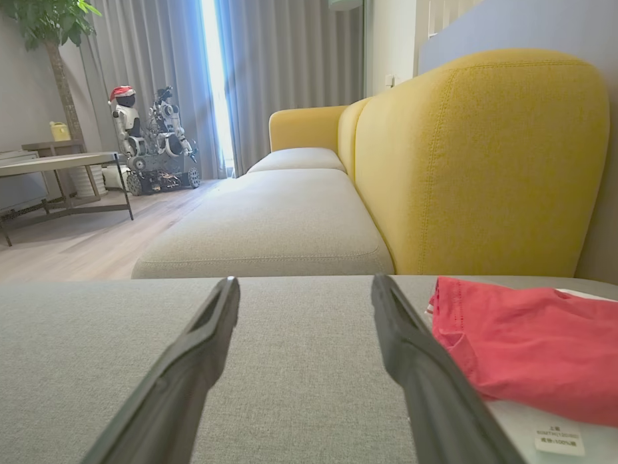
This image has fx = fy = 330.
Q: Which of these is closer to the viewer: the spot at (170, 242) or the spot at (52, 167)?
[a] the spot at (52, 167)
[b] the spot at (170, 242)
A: [b] the spot at (170, 242)
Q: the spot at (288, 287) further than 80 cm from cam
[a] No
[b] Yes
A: [a] No
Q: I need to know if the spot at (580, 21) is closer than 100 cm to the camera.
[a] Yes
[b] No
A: [a] Yes
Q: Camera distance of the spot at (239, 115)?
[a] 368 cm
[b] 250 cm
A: [a] 368 cm
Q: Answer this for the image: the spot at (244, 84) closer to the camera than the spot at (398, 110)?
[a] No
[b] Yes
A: [a] No
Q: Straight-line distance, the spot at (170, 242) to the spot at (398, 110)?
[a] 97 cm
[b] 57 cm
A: [b] 57 cm
